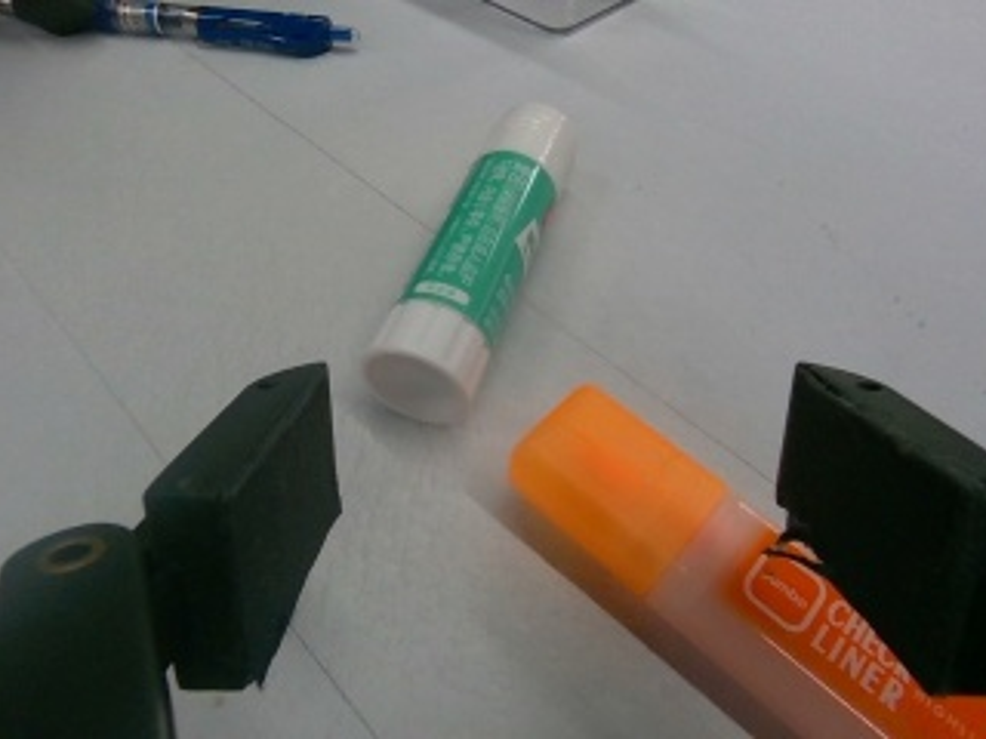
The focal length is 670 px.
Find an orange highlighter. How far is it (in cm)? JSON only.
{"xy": [664, 521], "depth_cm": 12.1}
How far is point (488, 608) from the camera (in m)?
0.130
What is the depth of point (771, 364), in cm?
16.8
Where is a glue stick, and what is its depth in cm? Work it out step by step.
Location: (479, 263)
Edge pixels: (432, 239), (520, 283)
Span in pixels = √((520 - 432)² + (283 - 239)²) = 98 px
Real span ≈ 2.3 cm
Depth = focal length × real span / span in pixels = 670 × 2.3 / 98 = 15.7 cm
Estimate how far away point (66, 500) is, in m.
0.141
